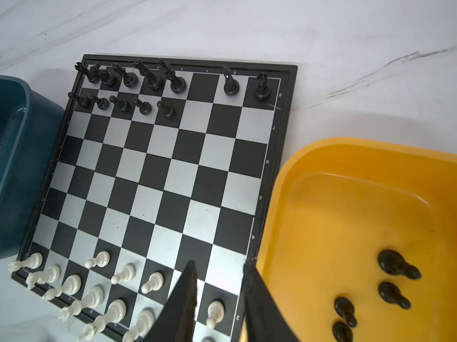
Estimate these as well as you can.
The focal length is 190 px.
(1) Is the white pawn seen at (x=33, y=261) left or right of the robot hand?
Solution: Left!
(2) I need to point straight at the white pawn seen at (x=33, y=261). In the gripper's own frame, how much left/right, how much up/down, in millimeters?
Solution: It's 234 millimeters left and 132 millimeters down in the gripper's frame.
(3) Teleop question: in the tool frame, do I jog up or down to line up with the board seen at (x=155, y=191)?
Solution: In the gripper's own frame, pointing straight at the board seen at (x=155, y=191) requires the gripper to move down.
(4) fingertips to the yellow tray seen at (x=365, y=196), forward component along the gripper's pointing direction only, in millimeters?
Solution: Approximately 90 millimeters.
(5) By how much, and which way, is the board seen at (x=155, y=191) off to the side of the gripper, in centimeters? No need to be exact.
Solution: Looks like 7 centimeters left.
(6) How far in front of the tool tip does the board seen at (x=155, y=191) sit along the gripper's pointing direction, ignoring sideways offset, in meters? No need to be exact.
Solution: Estimated 0.13 meters.
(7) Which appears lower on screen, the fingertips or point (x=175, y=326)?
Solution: In the frame, point (x=175, y=326) appears lower than the fingertips.
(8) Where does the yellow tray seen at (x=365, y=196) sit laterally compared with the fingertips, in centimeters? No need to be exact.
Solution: It's 15 centimeters right.
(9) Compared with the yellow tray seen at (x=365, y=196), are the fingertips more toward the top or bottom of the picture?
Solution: The fingertips are closer to the bottom edge than the yellow tray seen at (x=365, y=196).
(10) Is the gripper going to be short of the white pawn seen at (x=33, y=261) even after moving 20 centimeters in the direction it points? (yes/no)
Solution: no
